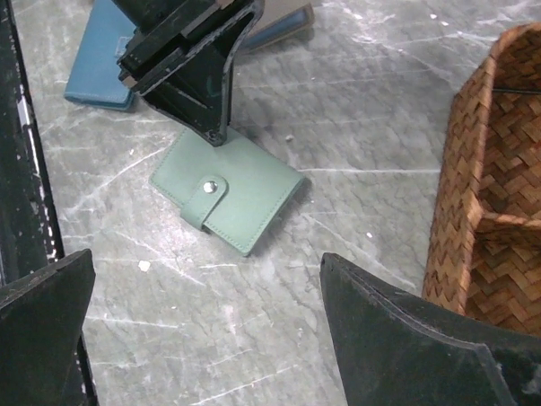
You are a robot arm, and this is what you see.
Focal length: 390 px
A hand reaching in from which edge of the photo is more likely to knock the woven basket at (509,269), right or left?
right

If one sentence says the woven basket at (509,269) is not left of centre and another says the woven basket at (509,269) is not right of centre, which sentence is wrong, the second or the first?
the second

